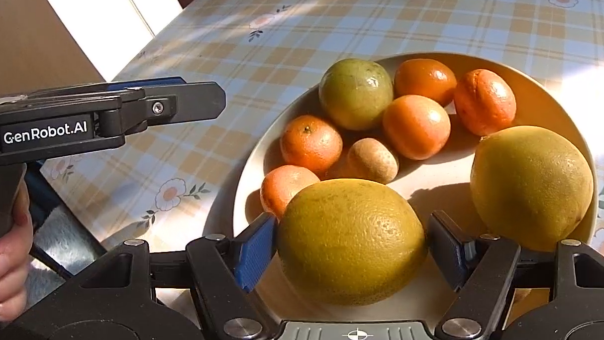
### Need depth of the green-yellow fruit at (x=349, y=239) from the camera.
0.112 meters

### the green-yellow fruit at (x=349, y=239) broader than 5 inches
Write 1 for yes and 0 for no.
0

